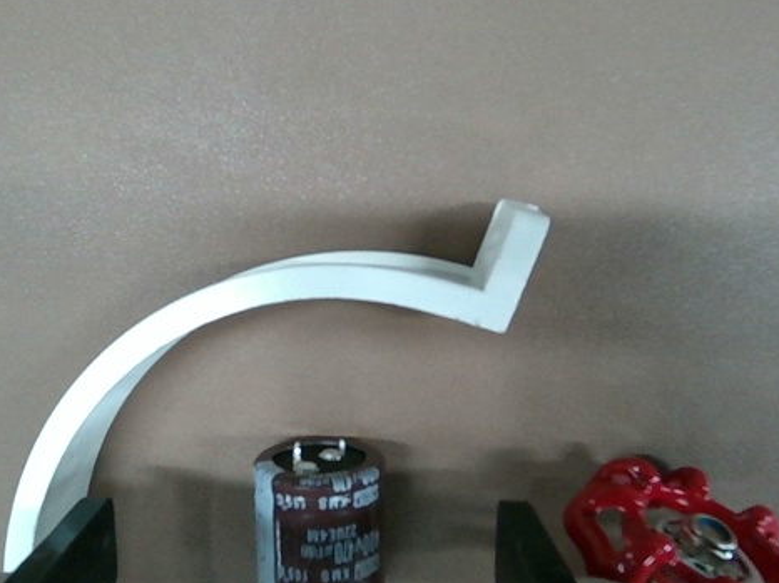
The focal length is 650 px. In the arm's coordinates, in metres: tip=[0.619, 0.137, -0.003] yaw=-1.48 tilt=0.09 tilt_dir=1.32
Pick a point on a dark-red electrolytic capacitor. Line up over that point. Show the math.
Dark-red electrolytic capacitor: pixel (320, 552)
Spot straight below the gripper: (305, 535)
Gap right in the image ≈ 0.007 m
Gap up in the image ≈ 0.008 m (as if seen from straight overhead; perspective puts the point's pixel below the landing spot)
Image right, in the arm's axes = (cos(yaw), sin(yaw)) = (cos(-1.48), sin(-1.48)) = (0.091, -0.996)
Image up, in the arm's axes = (-sin(yaw), cos(yaw)) = (0.996, 0.091)
Move = gap right × image right + gap up × image up = 0.007 × (0.091, -0.996) + 0.008 × (0.996, 0.091) = (0.009, -0.006) m
New position = tip + move = (0.619, 0.137) + (0.009, -0.006) = (0.628, 0.131) m
Length of the move = √(0.009² + (-0.006)²) = 0.011 m
Lined up to begin with (within 0.02 m)? 0.011 < 0.02, so yes
